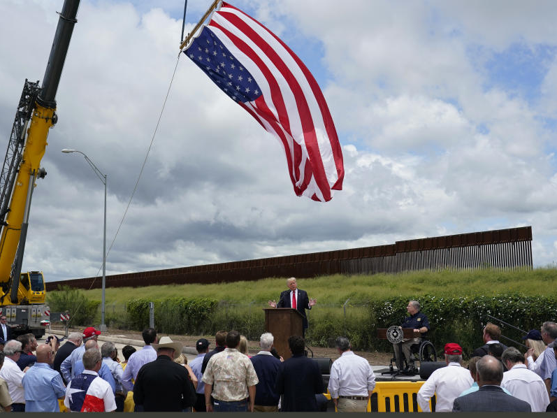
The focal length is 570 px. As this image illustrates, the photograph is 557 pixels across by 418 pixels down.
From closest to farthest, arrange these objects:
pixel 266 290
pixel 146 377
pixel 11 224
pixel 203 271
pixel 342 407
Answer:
pixel 146 377 < pixel 342 407 < pixel 11 224 < pixel 266 290 < pixel 203 271

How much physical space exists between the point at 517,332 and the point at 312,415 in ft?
49.3

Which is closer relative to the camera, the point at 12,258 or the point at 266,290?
the point at 12,258

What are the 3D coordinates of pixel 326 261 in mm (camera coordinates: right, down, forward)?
(3208, 3470, 38327)

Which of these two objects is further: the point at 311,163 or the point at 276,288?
the point at 276,288

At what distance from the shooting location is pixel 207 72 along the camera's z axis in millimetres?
10202

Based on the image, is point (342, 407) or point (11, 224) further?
point (11, 224)

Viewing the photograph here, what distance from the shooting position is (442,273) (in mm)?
29062

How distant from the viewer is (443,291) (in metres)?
24.2

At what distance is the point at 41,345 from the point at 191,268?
45094 mm

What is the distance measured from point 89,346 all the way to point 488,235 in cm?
2558

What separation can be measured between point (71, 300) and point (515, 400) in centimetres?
3602

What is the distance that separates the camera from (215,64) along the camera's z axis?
398 inches

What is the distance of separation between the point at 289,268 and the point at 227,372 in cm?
3450

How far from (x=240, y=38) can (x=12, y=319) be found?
61.5ft

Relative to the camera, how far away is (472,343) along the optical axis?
17662 millimetres

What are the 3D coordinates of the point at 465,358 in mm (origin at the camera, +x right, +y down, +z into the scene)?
(5741, 4616, 17829)

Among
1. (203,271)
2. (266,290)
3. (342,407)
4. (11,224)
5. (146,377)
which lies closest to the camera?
(146,377)

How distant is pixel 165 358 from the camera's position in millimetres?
6190

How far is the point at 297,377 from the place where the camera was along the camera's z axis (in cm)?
665

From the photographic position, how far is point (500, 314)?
1742 centimetres

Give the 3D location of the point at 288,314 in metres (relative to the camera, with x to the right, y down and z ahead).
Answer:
(0.19, 1.88, 10.26)

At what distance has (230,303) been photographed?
27.9 metres
